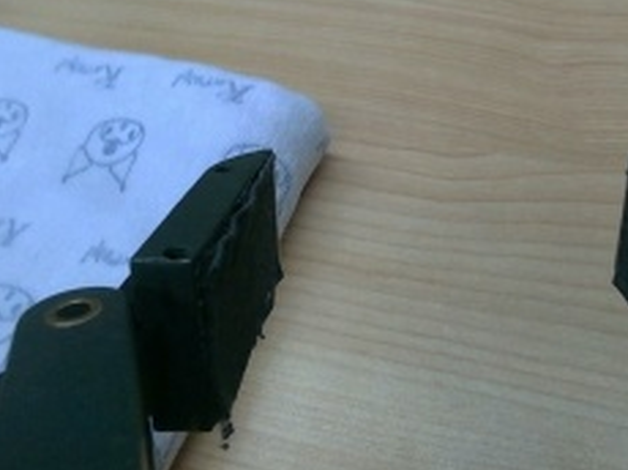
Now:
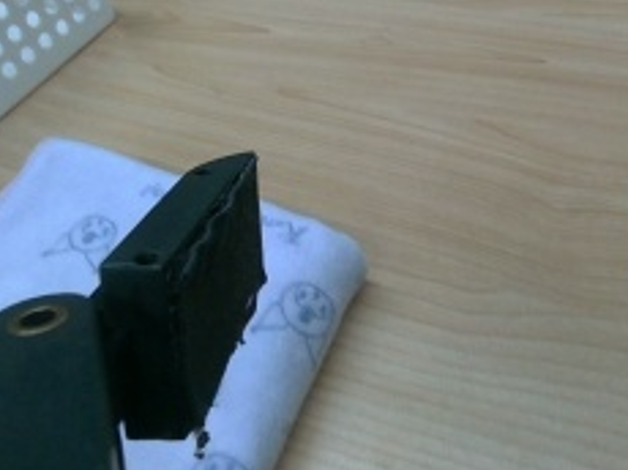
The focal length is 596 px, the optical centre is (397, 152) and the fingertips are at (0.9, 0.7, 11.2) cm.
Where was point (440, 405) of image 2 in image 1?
[424, 281]
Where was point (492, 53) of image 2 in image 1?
out of view
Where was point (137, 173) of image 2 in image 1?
[51, 49]
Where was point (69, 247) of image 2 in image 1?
out of view
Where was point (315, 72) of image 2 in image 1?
out of view
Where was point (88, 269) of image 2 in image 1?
out of view
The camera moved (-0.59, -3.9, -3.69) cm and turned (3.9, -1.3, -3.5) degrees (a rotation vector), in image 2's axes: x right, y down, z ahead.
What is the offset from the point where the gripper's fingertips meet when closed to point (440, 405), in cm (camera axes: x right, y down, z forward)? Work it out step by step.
Same point in image 1: (424, 281)
Lens distortion: small
Without the rotation = (424, 281) rotated by (-3.9, 1.3, 3.5) degrees = (429, 326)
Disparity in y = 326 - 405 = -79 px
Pixels from centre = 326 - 152 = 174 px
Depth = (focal length * move down - pixels from centre * move ahead) / disparity = (596 * (-3.9) - 174 * (-3.69)) / (-79) = (-2324.4 - (-642.06)) / (-79) = -1682.34 / (-79) = 21.3 cm
Right of the camera = (x - centre x) * depth / focal length = (440 - 397) * 21.3 / 596 = 1.5 cm
Down from the camera = (y - centre y) * depth / focal length = (405 - 152) * 21.3 / 596 = 9.0 cm
From the fingertips = (right, down, depth) - fingertips = (1.5, 9.0, 21.3) - (0.9, 0.7, 11.2) = (0.6, 8.3, 10.1) cm
Between the fingers? no
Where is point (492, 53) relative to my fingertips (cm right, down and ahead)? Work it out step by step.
Same point in image 1: out of view, so can't triangulate
Depth: about 34.4 cm
Right of the camera = (x - centre x) * depth / focal length = (492 - 397) * 34.4 / 596 = 5.5 cm
Down from the camera = (y - centre y) * depth / focal length = (53 - 152) * 34.4 / 596 = -5.7 cm
From the fingertips = (right, down, depth) - fingertips = (5.5, -5.7, 34.4) - (0.9, 0.7, 11.2) = (4.6, -6.4, 23.2) cm
Between the fingers? no
